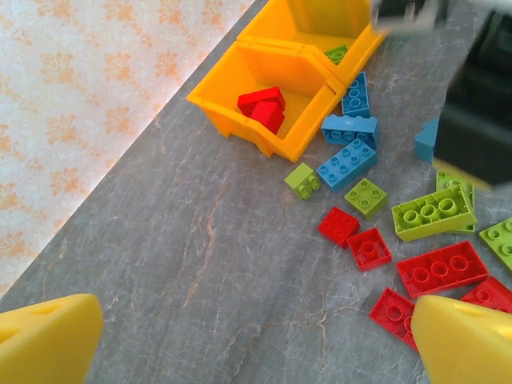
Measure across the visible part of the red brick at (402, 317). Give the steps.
Physical size ~ 3.2 cm
Edges: (392, 333), (413, 303)
Size in the image = sqrt((413 - 392)**2 + (333 - 303)**2) = 37 px
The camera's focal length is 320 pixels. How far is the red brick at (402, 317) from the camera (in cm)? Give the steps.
Depth = focal length * physical size / size in the image = 320 * 3.2 / 37 = 27.7 cm
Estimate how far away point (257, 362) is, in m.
0.32
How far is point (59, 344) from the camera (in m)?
0.08
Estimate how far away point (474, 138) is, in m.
0.16
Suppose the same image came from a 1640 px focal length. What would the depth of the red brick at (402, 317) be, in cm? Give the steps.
Depth = focal length * physical size / size in the image = 1640 * 3.2 / 37 = 141.8 cm
